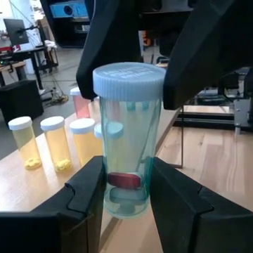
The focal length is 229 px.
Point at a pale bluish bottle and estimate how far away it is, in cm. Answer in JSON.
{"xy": [124, 141], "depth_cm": 8.4}
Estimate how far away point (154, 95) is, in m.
0.075
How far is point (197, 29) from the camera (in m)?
0.078
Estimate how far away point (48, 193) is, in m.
0.234
